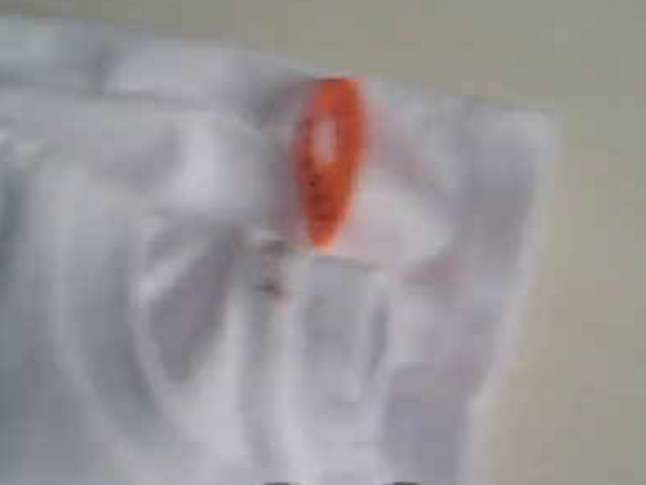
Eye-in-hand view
**In the real world, how wide is the small orange tag (meters)? No need to be exact. Just the number.**
0.02

**Work out how long the small orange tag is. Give it in meters. No need to be exact. Just the number.**
0.04

**How far away from the viewer does the small orange tag sit (meters)? No need to be exact. Just the number.**
0.22

